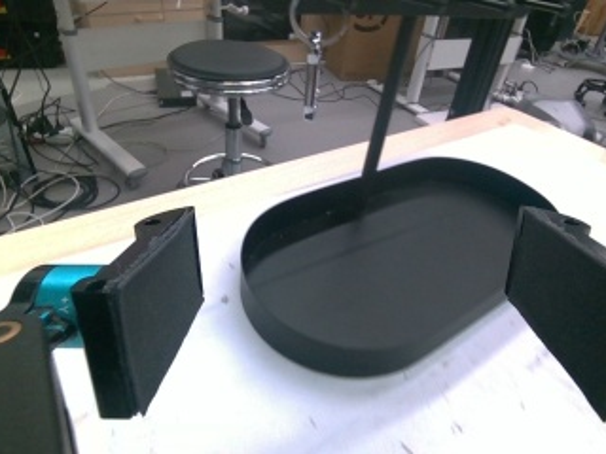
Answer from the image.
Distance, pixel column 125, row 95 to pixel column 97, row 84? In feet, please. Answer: 0.7 ft
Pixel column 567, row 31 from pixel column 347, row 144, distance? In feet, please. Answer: 10.7 ft
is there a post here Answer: Yep
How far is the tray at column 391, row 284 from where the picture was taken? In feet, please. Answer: 1.0 ft
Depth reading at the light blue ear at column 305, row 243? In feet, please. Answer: The camera can't see the light blue ear from here.
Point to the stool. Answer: column 230, row 70
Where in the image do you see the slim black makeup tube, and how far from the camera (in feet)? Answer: I don't see any slim black makeup tube in this image.
